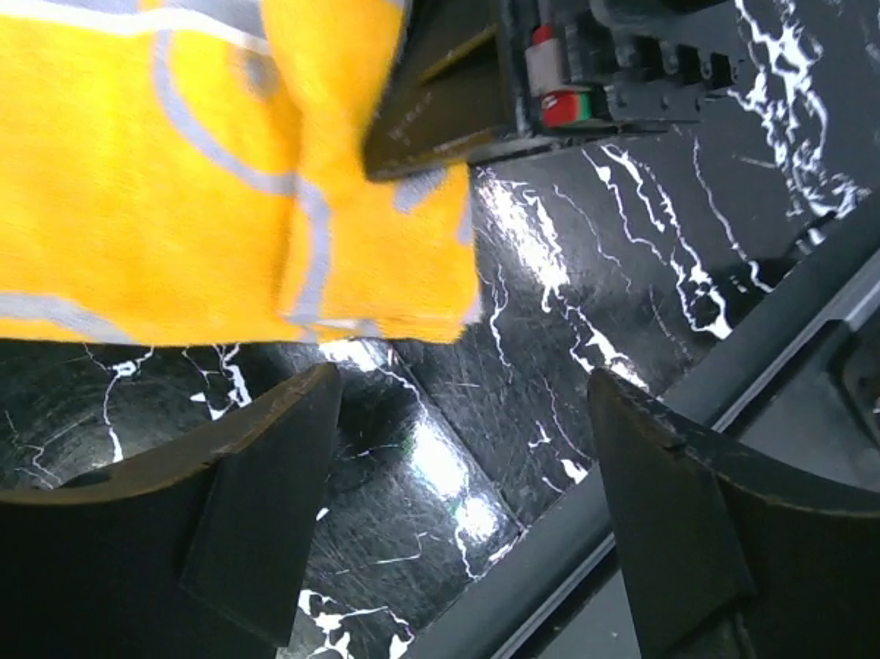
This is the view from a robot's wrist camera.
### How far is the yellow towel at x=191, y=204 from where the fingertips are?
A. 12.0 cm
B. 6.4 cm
A. 12.0 cm

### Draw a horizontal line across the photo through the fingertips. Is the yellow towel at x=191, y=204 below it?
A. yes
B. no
B. no

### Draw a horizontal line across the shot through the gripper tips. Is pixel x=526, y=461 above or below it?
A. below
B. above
A. below

